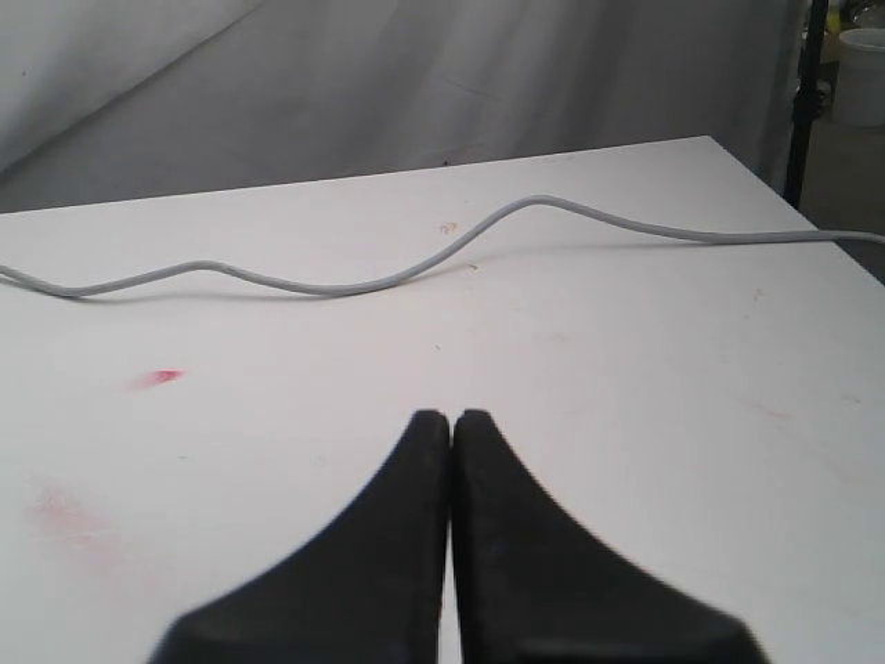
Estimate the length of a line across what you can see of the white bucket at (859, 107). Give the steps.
True span ≈ 39.8 cm
Edges: (859, 29), (859, 126)
Apparent span = 126 − 29 = 97 px
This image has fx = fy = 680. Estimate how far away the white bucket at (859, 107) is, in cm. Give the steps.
Depth = focal length × true span / apparent span = 680 × 39.8 / 97 = 279.0 cm
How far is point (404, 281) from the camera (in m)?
0.509
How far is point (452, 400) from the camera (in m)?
0.398
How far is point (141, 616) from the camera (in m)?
0.299
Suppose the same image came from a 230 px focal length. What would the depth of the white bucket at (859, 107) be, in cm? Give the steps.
Depth = focal length × true span / apparent span = 230 × 39.8 / 97 = 94.4 cm
